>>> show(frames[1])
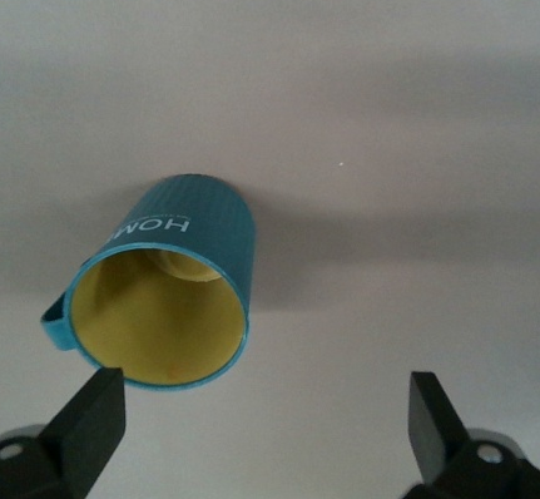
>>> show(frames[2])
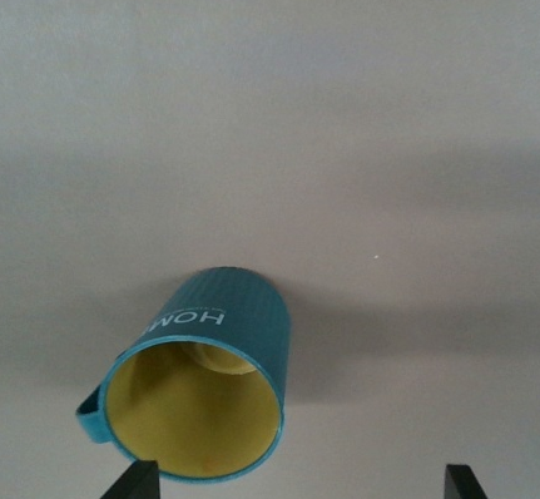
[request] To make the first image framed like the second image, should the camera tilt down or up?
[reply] Up.
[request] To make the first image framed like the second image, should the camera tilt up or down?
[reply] Up.
